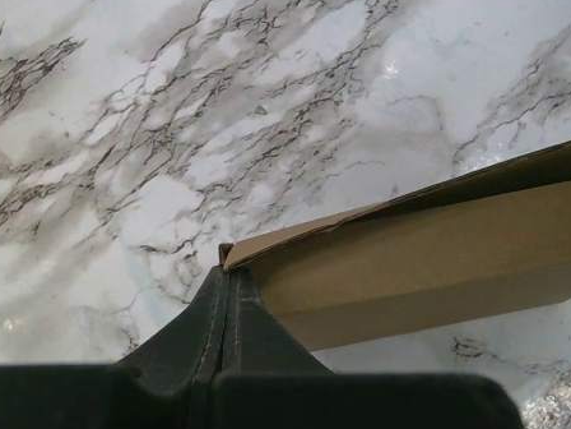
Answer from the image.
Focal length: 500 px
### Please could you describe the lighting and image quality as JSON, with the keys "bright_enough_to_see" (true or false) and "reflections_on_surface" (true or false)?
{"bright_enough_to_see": true, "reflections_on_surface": true}

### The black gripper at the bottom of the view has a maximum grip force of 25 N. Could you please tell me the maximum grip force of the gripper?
25 N

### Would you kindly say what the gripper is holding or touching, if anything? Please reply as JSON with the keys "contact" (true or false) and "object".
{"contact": true, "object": "the end of a brown cardboard box"}

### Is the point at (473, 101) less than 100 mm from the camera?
No.

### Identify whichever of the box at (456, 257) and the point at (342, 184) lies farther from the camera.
The point at (342, 184).

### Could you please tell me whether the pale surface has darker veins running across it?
Yes, it does.

